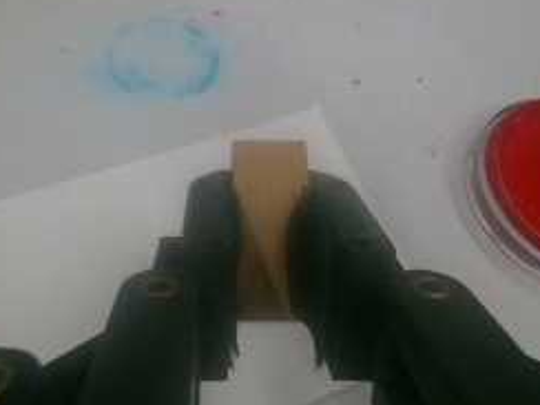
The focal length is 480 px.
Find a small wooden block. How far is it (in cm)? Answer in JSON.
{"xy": [268, 162], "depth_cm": 10.5}
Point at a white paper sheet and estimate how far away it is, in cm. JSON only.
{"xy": [47, 248], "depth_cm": 16.8}
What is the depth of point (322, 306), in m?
0.083
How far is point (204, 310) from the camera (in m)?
0.077
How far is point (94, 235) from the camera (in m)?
0.171
